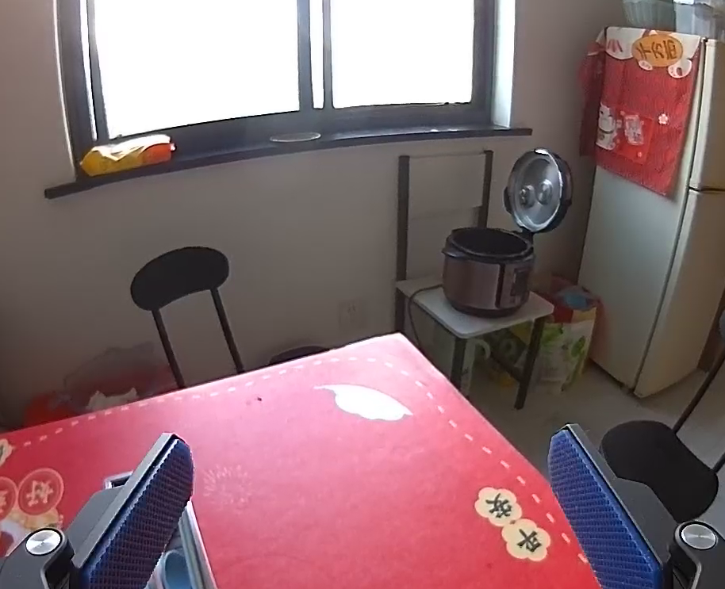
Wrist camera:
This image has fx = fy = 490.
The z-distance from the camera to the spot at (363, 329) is 1.7 meters.
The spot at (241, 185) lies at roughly 1.3 meters from the camera.
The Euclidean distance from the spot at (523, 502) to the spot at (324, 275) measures 1.1 meters.
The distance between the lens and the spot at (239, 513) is 0.5 meters.
